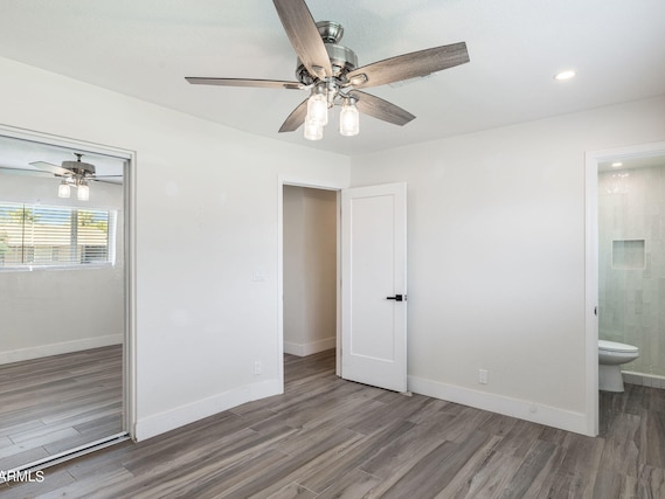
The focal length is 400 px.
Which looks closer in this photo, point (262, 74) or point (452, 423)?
point (262, 74)

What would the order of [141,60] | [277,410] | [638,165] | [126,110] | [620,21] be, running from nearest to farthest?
1. [620,21]
2. [141,60]
3. [126,110]
4. [277,410]
5. [638,165]

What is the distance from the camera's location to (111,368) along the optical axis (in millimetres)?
3190

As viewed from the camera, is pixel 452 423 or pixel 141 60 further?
pixel 452 423

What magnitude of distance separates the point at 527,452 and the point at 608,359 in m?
1.72

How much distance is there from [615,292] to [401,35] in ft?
13.4

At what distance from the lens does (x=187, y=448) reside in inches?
113

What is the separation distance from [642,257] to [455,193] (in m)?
2.34

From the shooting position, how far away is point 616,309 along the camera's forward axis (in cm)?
452

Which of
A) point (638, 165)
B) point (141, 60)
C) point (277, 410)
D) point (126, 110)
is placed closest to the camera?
point (141, 60)

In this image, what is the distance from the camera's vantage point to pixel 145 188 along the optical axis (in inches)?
119

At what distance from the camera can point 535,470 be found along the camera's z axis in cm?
261

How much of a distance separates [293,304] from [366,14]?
417cm

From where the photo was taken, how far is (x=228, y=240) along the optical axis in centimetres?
358

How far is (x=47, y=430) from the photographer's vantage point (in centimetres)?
297

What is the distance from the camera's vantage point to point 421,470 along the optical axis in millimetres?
2615

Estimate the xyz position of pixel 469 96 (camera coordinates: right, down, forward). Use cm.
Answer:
(96, -108, 284)

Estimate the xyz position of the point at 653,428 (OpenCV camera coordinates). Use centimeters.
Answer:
(254, 141, 318)

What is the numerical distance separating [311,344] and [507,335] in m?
2.77

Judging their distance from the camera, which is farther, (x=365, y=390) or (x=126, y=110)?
(x=365, y=390)

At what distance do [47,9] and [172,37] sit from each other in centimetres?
53

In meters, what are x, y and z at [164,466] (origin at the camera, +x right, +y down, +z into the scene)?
(-1.09, 1.41, 2.62)

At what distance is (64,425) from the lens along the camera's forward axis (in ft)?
10.0
